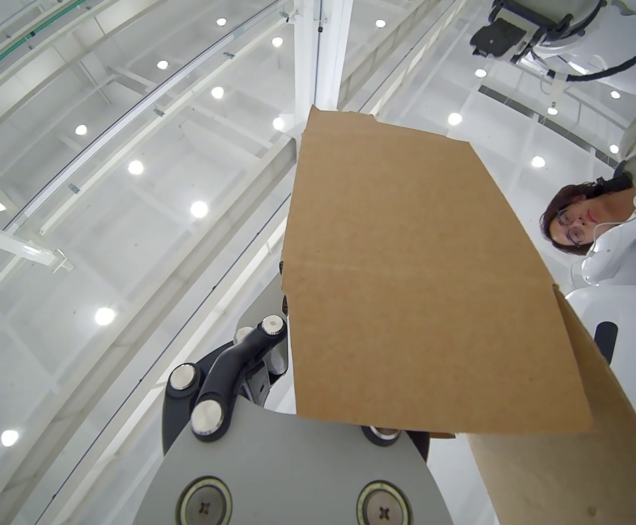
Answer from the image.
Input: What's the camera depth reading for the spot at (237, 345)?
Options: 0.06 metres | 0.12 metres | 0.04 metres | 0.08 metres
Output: 0.08 metres
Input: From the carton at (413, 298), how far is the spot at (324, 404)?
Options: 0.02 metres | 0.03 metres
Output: 0.03 metres
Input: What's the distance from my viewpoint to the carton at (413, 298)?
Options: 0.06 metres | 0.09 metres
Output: 0.06 metres
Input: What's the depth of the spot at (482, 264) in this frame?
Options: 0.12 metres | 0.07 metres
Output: 0.07 metres
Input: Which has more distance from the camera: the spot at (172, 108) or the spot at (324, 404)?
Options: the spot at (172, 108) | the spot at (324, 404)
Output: the spot at (172, 108)
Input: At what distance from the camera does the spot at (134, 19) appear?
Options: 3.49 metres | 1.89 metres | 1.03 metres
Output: 3.49 metres
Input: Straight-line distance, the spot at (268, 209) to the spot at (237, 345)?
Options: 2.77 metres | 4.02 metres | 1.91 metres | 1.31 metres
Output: 4.02 metres
